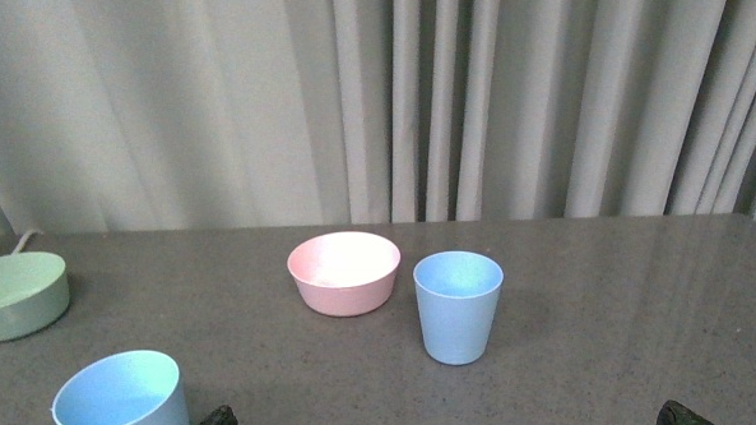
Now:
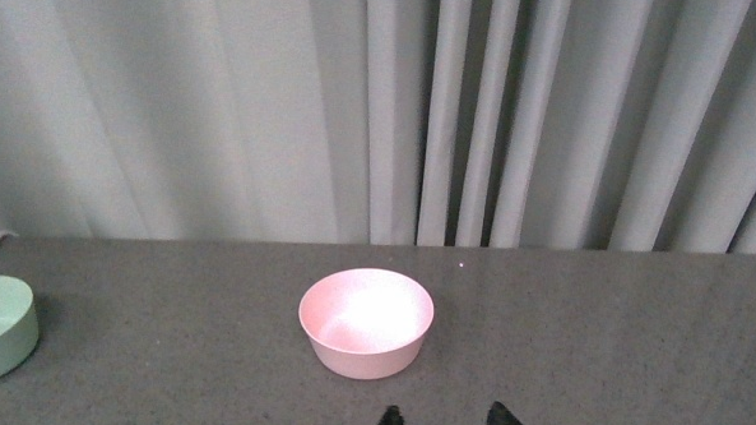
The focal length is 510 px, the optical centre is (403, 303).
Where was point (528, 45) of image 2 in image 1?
[469, 41]
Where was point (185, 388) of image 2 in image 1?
[194, 330]
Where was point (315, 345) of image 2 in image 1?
[301, 287]
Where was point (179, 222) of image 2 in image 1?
[185, 214]
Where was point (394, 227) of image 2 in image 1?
[371, 207]
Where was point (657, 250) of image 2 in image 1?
[603, 215]
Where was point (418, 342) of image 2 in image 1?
[389, 282]
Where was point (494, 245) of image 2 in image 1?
[459, 219]
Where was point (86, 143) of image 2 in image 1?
[104, 146]
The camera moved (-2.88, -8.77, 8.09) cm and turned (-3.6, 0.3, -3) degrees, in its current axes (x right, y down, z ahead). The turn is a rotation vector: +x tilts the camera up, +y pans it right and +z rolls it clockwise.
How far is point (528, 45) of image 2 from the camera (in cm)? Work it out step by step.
Match in image 1: (469, 41)
Lens distortion: small
Corrected for the turn = (469, 41) rotated by (3.6, -0.3, 3) degrees = (484, 3)
Parallax in x = 484 - 528 = -44 px
Pixels from centre = 484 - 403 = 81 px
Depth = (focal length * move right - pixels from centre * move ahead) / parallax = (510 * (-2.88) - 81 * 8.09) / (-44) = (-1468.8 - 655.29) / (-44) = -2124.09 / (-44) = 48.3 cm
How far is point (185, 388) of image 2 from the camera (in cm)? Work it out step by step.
Match in image 1: (194, 330)
Lens distortion: small
Corrected for the turn = (194, 330) rotated by (3.6, -0.3, 3) degrees = (191, 287)
Parallax in y = 287 - 388 = -101 px
Pixels from centre = 287 - 303 = -16 px
Depth = (focal length * move down - pixels from centre * move ahead) / parallax = (510 * (-8.77) - (-16) * 8.09) / (-101) = (-4472.7 - (-129.44)) / (-101) = -4343.26 / (-101) = 43.0 cm
